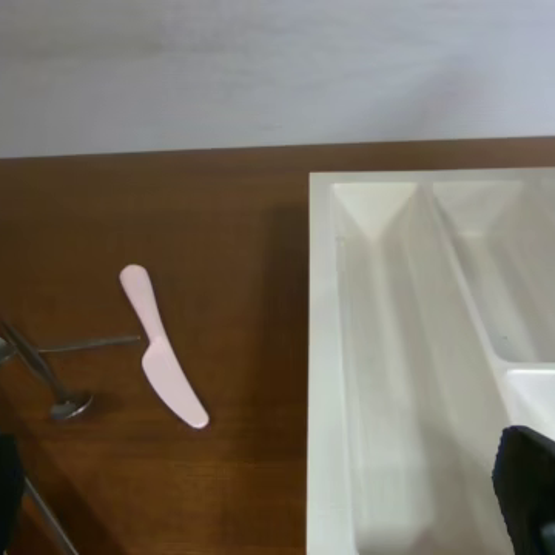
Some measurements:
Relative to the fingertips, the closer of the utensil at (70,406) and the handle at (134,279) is the utensil.
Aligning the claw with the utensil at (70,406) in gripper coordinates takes 11.7 centimetres to the left and 13.0 centimetres down.
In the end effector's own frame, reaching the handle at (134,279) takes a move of 10.3 centimetres to the left, 10.6 centimetres down and 29.0 centimetres forward.
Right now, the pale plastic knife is 23.7 centimetres from the gripper tips.
